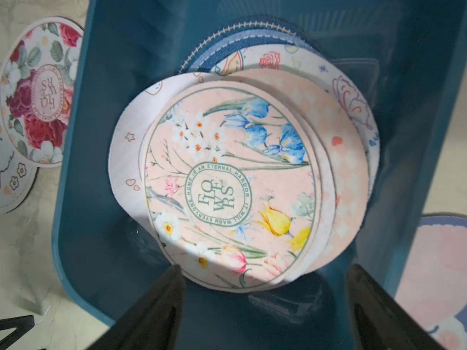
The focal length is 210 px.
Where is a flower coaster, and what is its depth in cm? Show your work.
Pixel: (233, 185)
Edges: (217, 81), (248, 291)
Span in pixels = √((248 - 217)² + (291 - 81)²) = 212 px
True span ≈ 18.5 cm
Depth = focal length · true span / span in pixels = 210 · 18.5 / 212 = 18.3 cm
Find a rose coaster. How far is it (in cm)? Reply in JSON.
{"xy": [39, 66], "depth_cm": 28.2}
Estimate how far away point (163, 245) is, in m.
0.222
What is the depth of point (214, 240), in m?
0.202
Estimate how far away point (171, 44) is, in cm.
22.6
